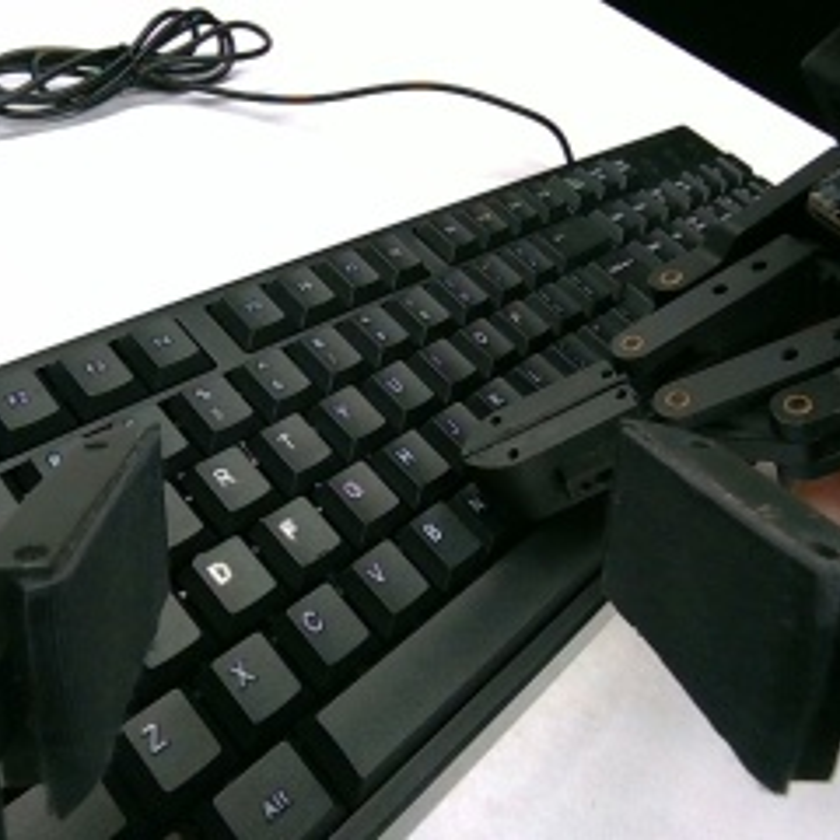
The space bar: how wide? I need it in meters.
0.017 m, roughly.

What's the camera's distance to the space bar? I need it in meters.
The depth is 0.147 m.

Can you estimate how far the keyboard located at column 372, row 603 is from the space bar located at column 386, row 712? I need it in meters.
About 0.023 m apart.

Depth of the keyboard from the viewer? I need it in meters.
The depth is 0.161 m.

